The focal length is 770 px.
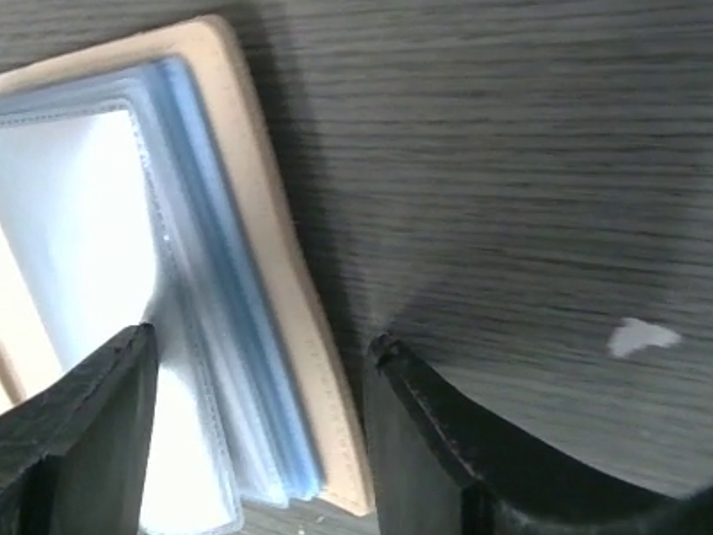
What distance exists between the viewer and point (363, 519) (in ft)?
0.59

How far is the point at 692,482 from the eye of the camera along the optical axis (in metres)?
0.14

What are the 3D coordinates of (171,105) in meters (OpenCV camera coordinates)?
(-0.032, -0.028, 0.130)

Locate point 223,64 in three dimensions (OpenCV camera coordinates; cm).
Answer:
(-2.3, -3.5, 12.9)

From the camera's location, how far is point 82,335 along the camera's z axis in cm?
16.0

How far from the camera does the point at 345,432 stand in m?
0.15

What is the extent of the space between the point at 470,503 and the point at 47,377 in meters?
0.13

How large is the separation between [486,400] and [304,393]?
1.35 inches

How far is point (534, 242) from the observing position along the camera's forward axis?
0.13 meters

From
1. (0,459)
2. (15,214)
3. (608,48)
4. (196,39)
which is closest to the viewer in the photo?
(0,459)

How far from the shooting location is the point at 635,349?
0.419ft

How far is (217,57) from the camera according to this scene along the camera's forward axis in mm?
129

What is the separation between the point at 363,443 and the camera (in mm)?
158

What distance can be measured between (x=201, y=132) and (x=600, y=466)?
0.301 ft

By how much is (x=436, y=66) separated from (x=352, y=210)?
3.1cm

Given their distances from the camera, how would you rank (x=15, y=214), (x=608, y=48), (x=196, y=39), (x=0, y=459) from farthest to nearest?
(x=15, y=214)
(x=196, y=39)
(x=608, y=48)
(x=0, y=459)

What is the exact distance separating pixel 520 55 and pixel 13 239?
0.11 metres

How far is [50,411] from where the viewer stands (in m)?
0.10

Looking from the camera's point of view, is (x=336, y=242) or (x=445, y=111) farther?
(x=336, y=242)

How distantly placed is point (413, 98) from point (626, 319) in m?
0.05

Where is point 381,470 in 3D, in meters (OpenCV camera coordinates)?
(0.004, 0.031, 0.120)

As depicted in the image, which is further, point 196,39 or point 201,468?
point 201,468

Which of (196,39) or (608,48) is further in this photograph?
(196,39)
